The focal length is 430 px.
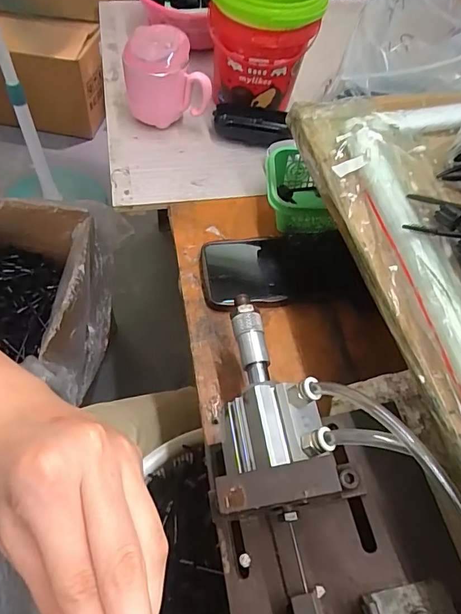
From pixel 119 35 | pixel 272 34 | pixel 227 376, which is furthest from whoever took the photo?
pixel 119 35

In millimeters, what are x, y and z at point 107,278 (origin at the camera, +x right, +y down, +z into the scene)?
(-235, -54, 811)

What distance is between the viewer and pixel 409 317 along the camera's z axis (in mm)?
277

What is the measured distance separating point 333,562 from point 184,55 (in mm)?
515

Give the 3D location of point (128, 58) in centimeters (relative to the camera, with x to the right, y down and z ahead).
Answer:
(-12.2, -29.6, 49.4)

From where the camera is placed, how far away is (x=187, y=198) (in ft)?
1.640

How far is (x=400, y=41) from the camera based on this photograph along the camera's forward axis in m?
0.581

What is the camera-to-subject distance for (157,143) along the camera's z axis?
539 mm

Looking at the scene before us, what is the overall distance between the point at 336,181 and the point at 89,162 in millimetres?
1361

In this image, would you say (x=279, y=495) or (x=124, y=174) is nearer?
(x=279, y=495)

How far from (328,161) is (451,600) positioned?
0.305 metres

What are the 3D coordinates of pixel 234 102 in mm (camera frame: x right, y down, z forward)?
(6, -268, 554)

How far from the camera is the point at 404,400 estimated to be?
0.343 metres

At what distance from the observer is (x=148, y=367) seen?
1046 millimetres

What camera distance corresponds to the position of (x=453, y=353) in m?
0.255

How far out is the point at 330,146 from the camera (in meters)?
0.356

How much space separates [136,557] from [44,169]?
1.267m

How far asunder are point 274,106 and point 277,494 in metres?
0.489

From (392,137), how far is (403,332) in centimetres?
17.3

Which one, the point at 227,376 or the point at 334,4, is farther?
the point at 334,4

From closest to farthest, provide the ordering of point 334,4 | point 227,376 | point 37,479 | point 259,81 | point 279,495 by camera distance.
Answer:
point 37,479
point 279,495
point 227,376
point 259,81
point 334,4

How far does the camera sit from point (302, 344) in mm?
421

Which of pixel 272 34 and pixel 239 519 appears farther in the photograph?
pixel 272 34
